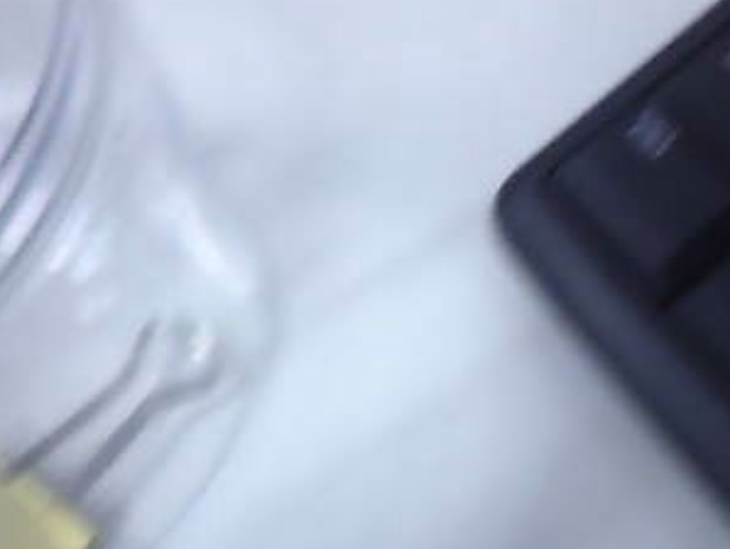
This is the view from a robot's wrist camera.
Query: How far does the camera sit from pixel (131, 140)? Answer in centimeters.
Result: 20.9
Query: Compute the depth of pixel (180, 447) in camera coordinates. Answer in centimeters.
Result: 17.7
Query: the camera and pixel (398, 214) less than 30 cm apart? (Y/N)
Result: Y.
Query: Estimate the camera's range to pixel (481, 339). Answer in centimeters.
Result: 17.7
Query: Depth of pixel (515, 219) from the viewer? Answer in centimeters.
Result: 17.0
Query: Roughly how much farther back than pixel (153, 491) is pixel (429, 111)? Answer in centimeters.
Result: 2.9
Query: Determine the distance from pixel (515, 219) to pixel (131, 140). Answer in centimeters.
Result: 7.7
